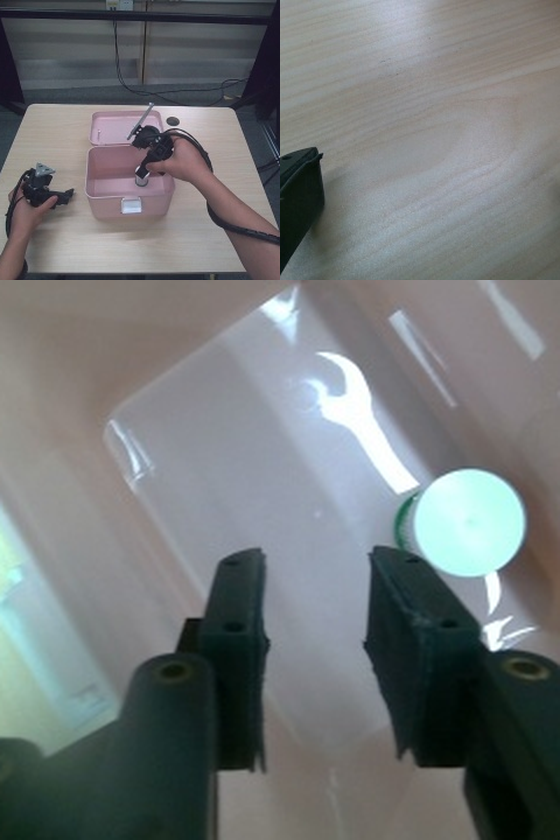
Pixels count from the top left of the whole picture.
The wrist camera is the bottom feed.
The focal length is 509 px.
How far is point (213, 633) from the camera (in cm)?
7.7
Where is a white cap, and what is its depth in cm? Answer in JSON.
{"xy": [470, 521], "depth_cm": 18.7}
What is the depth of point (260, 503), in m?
0.25
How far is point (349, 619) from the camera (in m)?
0.24
